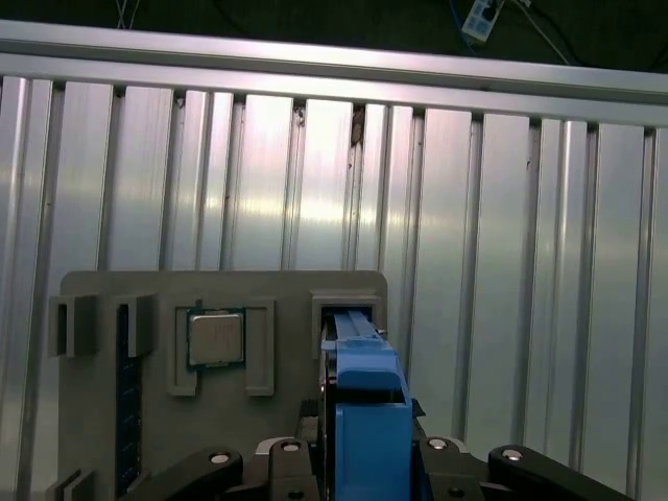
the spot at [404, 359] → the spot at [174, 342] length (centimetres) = 14.6
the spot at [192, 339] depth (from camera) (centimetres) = 25.0
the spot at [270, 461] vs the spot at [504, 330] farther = spot at [504, 330]
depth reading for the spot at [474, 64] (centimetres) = 27.8
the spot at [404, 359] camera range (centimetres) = 27.4
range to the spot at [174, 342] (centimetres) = 25.2
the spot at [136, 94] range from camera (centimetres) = 27.3
